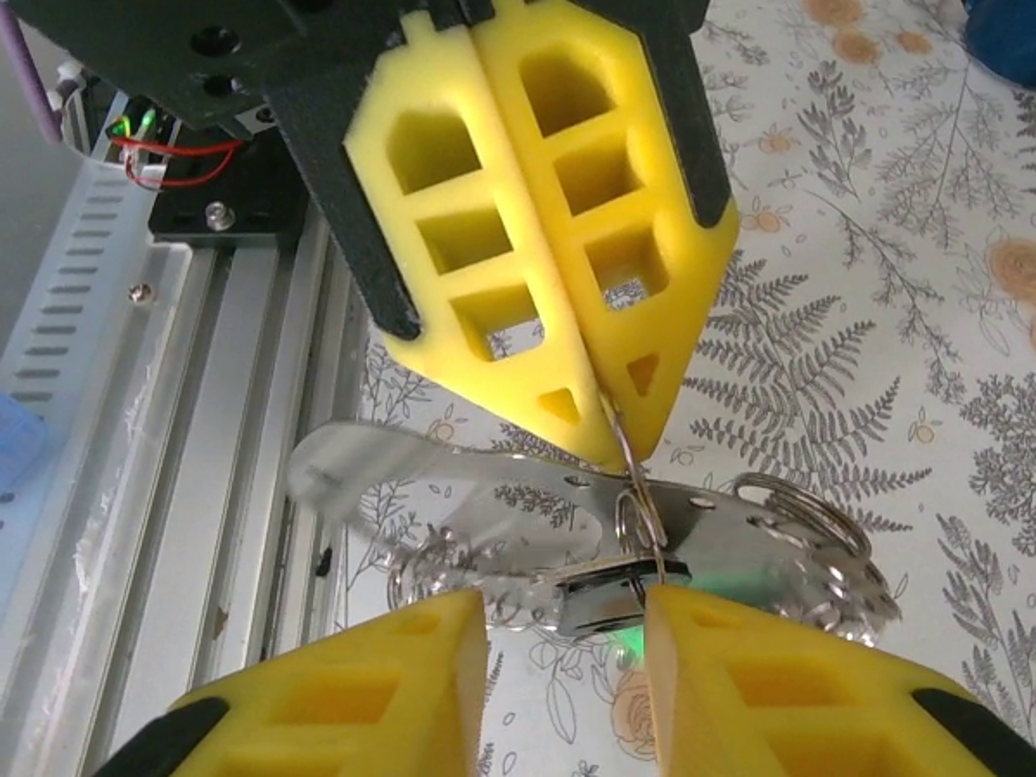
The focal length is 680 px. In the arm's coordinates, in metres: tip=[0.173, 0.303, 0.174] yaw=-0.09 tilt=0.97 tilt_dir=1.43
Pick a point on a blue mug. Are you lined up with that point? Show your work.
Blue mug: pixel (1035, 26)
Spot straight below the gripper: (537, 700)
Error right in the picture ≈ 0.274 m
Error up in the picture ≈ 0.323 m
Picture right, in the arm's axes = (cos(yaw), sin(yaw)) = (cos(-0.09), sin(-0.09)) = (0.996, -0.090)
Picture up, in the arm's axes = (-sin(yaw), cos(yaw)) = (0.090, 0.996)
Move = error right × picture right + error up × picture up = 0.274 × (0.996, -0.090) + 0.323 × (0.090, 0.996) = (0.302, 0.297) m
Target = tip + move = (0.173, 0.303) + (0.302, 0.297) = (0.475, 0.600) m
Distance to move = √(0.302² + 0.297²) = 0.424 m
Lined up (within 0.02 m)? 0.424 ≥ 0.02, so no
